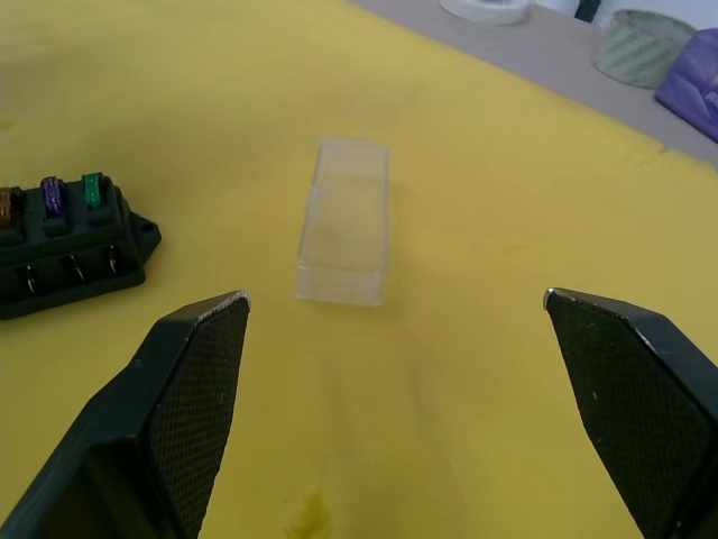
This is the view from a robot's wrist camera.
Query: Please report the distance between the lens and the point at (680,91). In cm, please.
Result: 37.7 cm.
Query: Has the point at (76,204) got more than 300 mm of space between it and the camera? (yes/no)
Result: No.
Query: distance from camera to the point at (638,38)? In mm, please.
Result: 411 mm.
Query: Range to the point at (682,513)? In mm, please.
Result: 61 mm.
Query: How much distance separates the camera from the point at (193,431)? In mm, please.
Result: 69 mm.
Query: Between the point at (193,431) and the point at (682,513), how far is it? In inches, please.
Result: 2.9 in.
